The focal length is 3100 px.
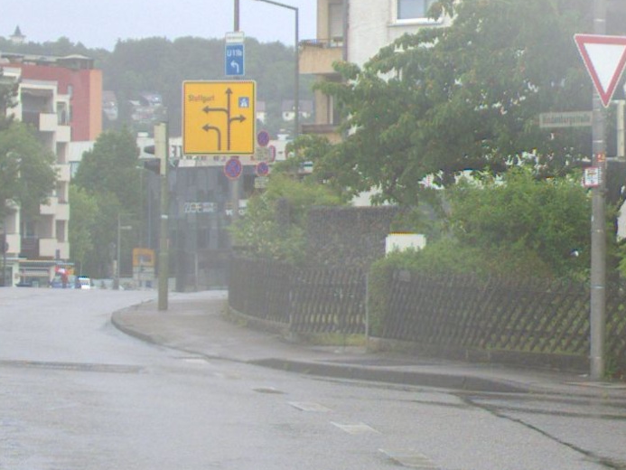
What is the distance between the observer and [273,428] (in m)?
23.1

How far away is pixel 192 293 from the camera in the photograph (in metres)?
51.3

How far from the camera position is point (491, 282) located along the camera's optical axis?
111 feet

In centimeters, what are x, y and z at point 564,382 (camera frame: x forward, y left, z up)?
(3065, -249, -146)

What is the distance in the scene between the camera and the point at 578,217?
36196 mm

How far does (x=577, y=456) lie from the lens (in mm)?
21052

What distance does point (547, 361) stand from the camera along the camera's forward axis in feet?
107

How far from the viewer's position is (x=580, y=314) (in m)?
32.6

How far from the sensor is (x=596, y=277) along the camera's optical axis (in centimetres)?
3645

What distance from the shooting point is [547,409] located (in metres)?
26.9
